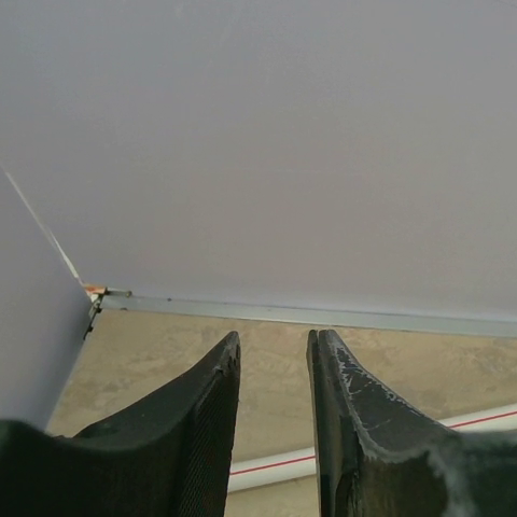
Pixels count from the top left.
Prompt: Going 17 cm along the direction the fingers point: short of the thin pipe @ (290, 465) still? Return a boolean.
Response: False

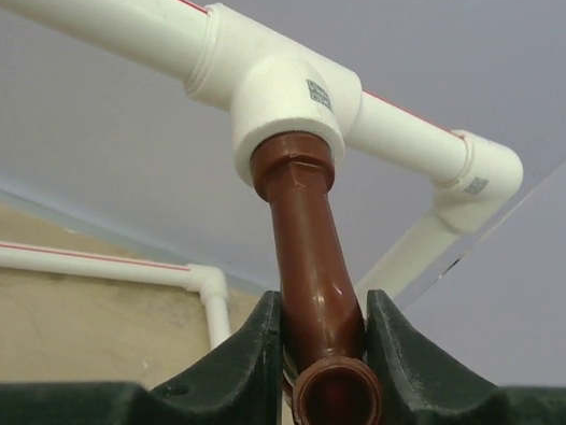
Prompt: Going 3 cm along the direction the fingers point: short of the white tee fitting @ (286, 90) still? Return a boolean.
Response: True

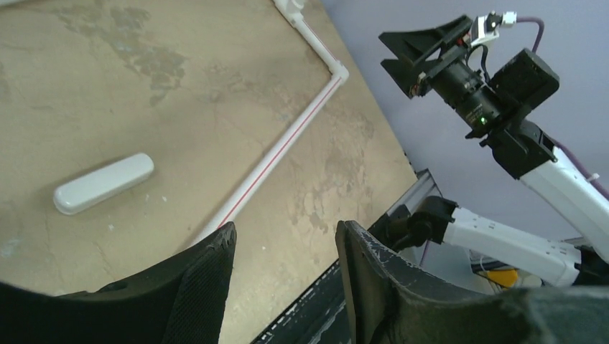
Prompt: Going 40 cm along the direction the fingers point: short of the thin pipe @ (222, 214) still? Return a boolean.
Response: False

